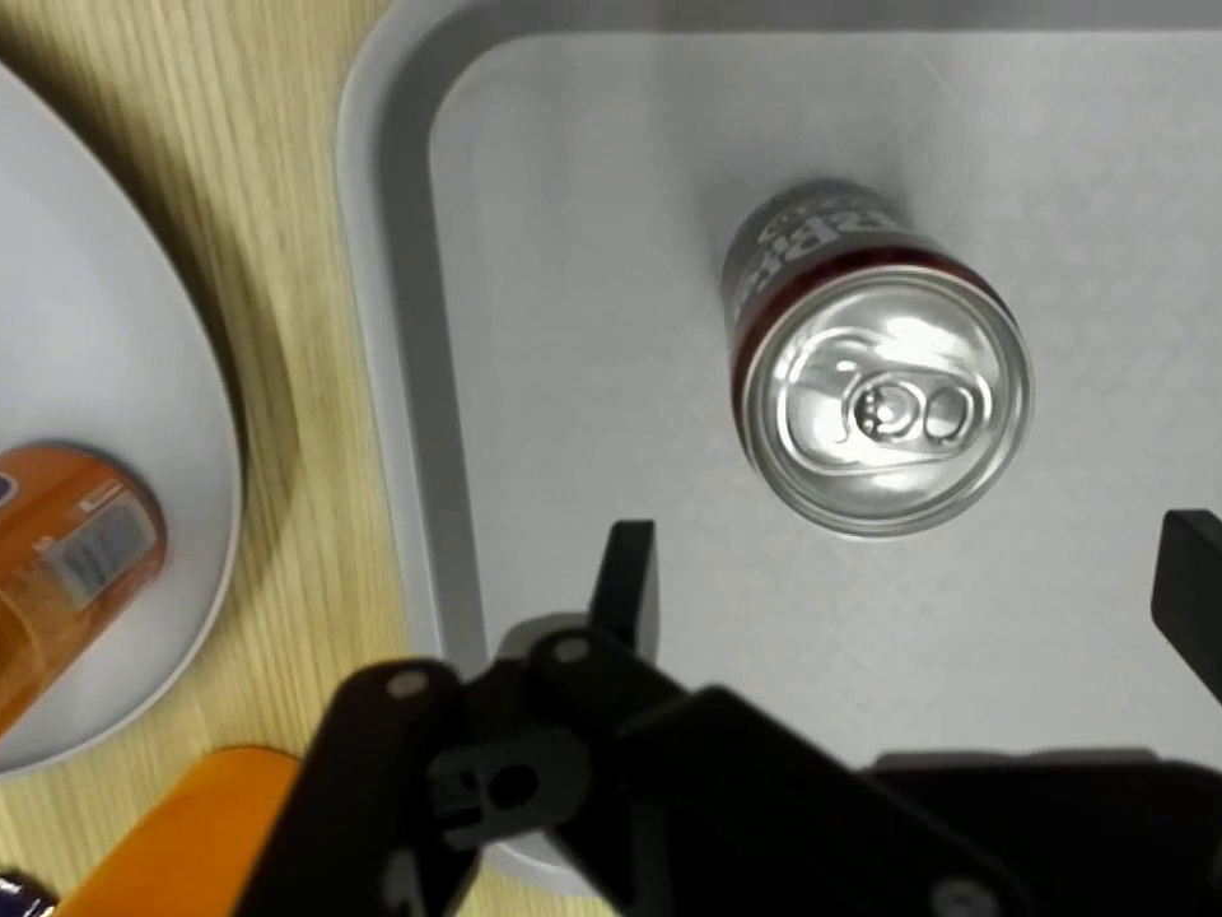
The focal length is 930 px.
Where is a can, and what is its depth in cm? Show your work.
Pixel: (880, 358)
Edge pixels: (764, 480), (949, 254)
Apparent size = √((949 - 764)² + (480 - 254)²) = 292 px
True size ≈ 5.4 cm
Depth = focal length · true size / apparent size = 930 · 5.4 / 292 = 17.2 cm
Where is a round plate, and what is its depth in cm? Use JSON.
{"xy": [59, 345], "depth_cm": 26.8}
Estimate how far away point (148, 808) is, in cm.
33.8
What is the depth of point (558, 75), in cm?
24.5
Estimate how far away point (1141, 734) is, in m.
0.334
